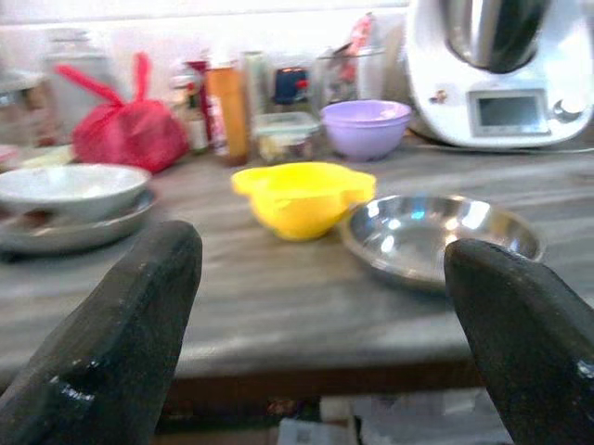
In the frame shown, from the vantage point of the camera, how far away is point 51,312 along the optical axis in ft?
0.943

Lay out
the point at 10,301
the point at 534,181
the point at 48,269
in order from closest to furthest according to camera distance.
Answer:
the point at 10,301 < the point at 48,269 < the point at 534,181

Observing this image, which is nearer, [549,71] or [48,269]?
[48,269]

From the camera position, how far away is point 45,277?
333mm

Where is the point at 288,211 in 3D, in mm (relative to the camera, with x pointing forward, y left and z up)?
(343, 11, 9)

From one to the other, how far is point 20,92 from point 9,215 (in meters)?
0.470

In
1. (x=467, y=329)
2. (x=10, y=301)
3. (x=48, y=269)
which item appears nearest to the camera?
(x=467, y=329)

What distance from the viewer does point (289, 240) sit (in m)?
0.375

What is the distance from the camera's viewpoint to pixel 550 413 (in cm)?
6.3

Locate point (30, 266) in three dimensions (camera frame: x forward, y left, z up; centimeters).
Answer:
(35.2, 25.6, -4.3)

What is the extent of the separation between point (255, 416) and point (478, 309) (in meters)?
1.045

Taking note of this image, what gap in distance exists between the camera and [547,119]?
594 mm

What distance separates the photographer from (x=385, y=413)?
2.273 ft

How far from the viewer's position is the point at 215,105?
1.906 feet

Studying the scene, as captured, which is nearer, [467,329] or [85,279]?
[467,329]

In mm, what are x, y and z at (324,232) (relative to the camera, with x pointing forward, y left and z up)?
(367, -23, -10)

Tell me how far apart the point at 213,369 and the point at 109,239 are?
0.655 ft

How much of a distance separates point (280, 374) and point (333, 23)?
2.472 ft

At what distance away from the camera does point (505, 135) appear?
59.4 centimetres

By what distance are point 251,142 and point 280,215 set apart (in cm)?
30.2

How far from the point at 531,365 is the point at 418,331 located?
19.6 centimetres

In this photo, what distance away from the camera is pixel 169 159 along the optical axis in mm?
610

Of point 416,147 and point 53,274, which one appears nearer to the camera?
point 53,274
